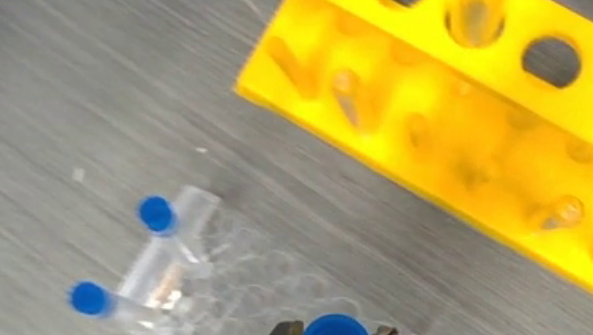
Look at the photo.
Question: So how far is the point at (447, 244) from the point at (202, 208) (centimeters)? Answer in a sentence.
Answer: The direct distance between the point at (447, 244) and the point at (202, 208) works out to 12.7 centimeters.

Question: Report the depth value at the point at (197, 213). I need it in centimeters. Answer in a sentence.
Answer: Relative to the camera, the point at (197, 213) sits at a depth of 35.7 centimeters.

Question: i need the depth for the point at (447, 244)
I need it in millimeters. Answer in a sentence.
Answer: The distance from the camera to the point at (447, 244) is 330 millimeters.

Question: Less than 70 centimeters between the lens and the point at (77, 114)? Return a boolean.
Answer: True

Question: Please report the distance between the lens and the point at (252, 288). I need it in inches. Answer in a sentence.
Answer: The range from the camera to the point at (252, 288) is 13.5 inches.

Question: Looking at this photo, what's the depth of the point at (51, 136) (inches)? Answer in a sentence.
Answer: From the lens, the point at (51, 136) is about 15.1 inches away.

